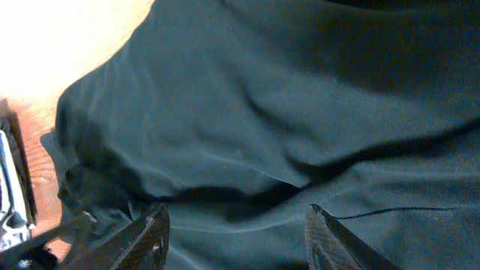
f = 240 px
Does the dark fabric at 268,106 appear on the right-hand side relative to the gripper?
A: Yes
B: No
A
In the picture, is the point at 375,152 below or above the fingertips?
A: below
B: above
B
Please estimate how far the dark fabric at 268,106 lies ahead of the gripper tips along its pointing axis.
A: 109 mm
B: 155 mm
A
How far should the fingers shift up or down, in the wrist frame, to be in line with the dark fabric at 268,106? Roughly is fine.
up by 12 mm
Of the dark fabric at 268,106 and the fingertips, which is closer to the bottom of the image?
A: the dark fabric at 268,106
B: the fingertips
B
